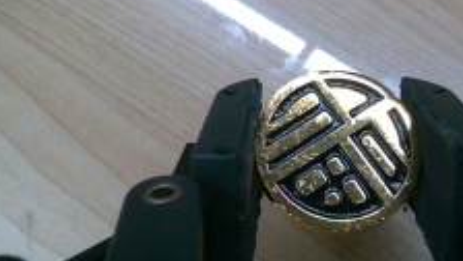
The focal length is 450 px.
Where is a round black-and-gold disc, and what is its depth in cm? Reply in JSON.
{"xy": [337, 168], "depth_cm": 8.7}
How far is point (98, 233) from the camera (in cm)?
12.0
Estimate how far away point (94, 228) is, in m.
0.120
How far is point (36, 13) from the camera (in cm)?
14.5
